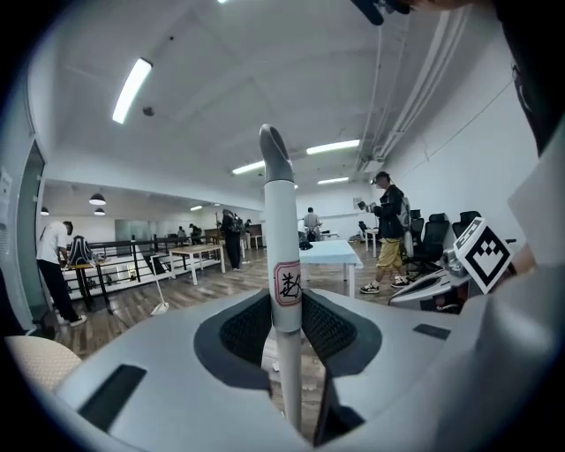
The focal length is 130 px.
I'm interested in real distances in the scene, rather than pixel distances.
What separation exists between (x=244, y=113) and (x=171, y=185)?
97.00 inches

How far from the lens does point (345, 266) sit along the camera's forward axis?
7.505ft

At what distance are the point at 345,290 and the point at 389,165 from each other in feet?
12.927

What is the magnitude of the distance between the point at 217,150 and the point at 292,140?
2.234 meters

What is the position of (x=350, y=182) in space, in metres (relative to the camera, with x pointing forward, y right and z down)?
(5.681, 3.116, -1.978)

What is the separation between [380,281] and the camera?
5.304 ft

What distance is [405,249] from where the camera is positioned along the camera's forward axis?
1964 millimetres

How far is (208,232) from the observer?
18.753 feet

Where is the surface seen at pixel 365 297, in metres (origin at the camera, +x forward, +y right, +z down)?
(1.532, 1.128, 1.013)

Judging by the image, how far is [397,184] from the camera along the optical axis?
119.56 inches

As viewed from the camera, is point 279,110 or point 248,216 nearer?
point 279,110

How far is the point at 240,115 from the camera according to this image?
2355 millimetres

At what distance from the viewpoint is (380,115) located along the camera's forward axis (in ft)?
7.045

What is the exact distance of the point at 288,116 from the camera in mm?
2527

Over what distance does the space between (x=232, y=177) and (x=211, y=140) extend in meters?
1.945

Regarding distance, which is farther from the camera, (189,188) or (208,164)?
(208,164)
